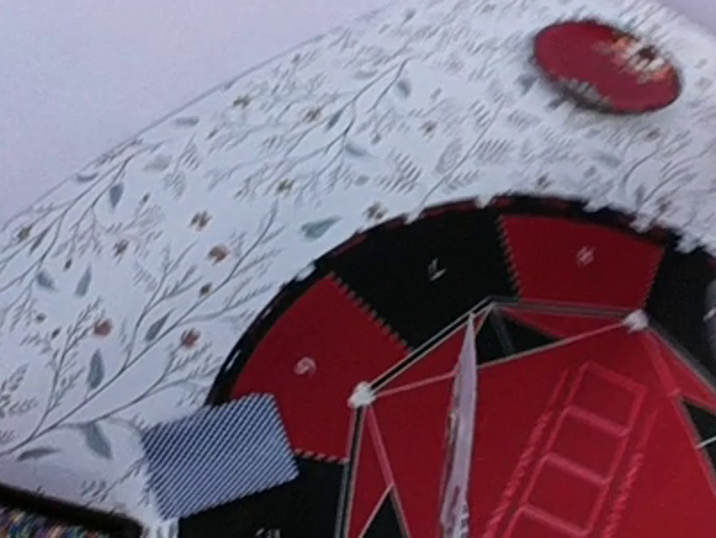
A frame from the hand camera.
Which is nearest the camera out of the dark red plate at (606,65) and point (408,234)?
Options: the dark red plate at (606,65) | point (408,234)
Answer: point (408,234)
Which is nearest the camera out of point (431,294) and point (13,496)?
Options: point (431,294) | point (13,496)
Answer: point (13,496)
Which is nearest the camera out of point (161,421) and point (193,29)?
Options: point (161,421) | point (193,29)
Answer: point (161,421)
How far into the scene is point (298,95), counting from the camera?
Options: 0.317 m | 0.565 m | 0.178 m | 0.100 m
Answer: 0.565 m
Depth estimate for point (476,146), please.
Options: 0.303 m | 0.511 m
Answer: 0.511 m
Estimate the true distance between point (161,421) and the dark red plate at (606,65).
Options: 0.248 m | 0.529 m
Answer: 0.529 m
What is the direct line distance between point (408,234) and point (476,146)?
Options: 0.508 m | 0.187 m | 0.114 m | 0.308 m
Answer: 0.114 m
